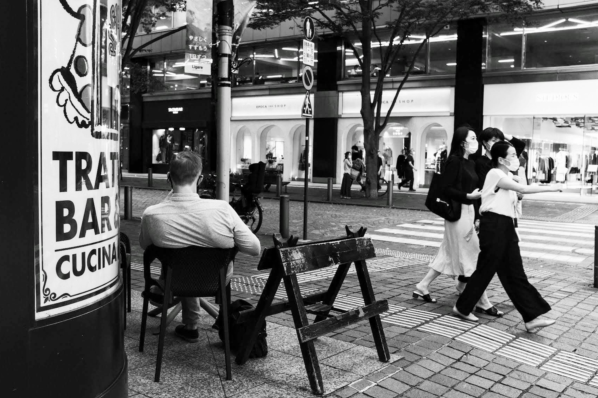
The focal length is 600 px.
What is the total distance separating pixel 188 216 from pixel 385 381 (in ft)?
5.73

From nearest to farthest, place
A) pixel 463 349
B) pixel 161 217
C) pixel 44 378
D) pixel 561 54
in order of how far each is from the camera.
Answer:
pixel 44 378
pixel 161 217
pixel 463 349
pixel 561 54

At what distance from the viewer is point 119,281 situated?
3.35 metres

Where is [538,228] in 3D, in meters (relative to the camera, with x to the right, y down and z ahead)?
(5.53, 0.68, 13.99)

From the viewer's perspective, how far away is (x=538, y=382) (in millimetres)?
4295

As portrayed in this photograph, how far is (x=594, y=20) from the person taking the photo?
23.0 metres

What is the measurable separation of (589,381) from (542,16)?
2276 centimetres

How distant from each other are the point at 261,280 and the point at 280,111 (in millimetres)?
25429

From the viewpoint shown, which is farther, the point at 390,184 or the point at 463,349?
the point at 390,184

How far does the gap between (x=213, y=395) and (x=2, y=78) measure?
86.7 inches

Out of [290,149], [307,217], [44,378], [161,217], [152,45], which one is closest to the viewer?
[44,378]

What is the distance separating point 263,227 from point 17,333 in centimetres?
1076

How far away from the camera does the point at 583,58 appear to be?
23.2 metres

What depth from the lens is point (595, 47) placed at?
23.0 metres

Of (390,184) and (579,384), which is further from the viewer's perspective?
(390,184)

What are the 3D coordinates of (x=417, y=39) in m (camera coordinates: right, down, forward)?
(5.38, -7.24, 27.40)

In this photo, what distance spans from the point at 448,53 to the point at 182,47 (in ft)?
56.5

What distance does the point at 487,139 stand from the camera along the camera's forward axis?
6.36 meters

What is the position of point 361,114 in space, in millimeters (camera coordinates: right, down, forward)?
(2226, -3001, 21422)

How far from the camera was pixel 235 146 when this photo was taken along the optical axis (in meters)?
35.0

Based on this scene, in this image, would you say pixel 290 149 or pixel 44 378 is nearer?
pixel 44 378

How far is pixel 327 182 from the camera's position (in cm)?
2777

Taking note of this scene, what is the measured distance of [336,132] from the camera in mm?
30188
